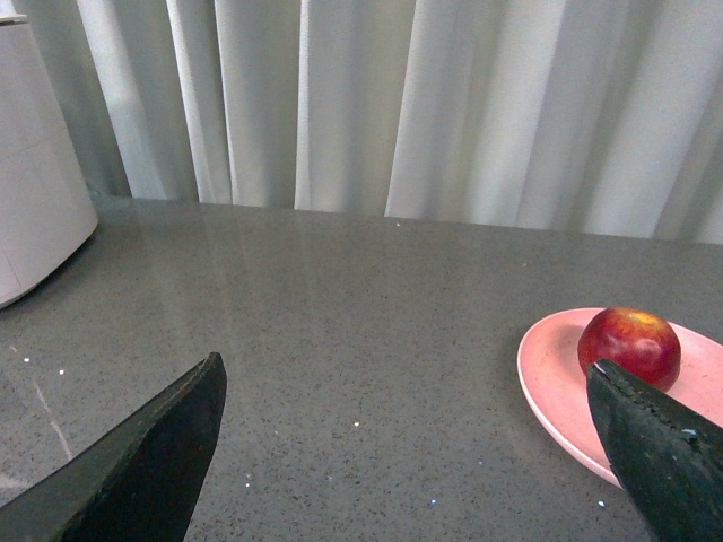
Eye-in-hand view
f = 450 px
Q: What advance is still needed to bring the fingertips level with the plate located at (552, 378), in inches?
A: 9.6 in
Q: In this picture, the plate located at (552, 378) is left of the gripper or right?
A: Right
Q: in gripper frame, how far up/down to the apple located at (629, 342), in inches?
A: Down by 6.7 in
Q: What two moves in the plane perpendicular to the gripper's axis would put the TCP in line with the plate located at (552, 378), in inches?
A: Right by 6.9 in / down by 9.0 in
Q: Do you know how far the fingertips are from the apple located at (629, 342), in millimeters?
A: 358 mm
